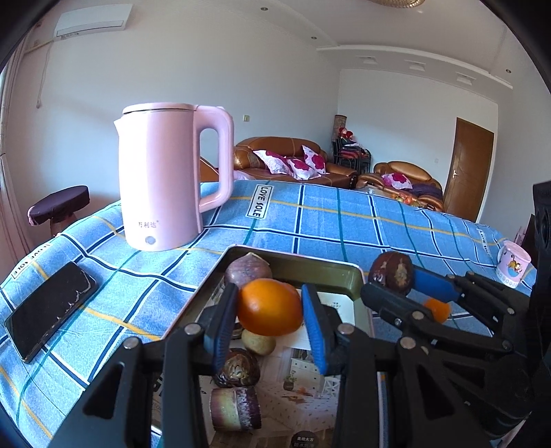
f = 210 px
Query: Quick one: depth of the point at (151, 159), in m?
Result: 0.24
Query: Quick one: depth of the point at (212, 161), in m?
Result: 2.37
Query: Quick one: depth of the point at (117, 137), in m?
Result: 1.45
Query: Quick one: depth of the point at (385, 185), in m?
Result: 2.82
Query: Quick one: depth of the point at (220, 80), in m?
Result: 1.95
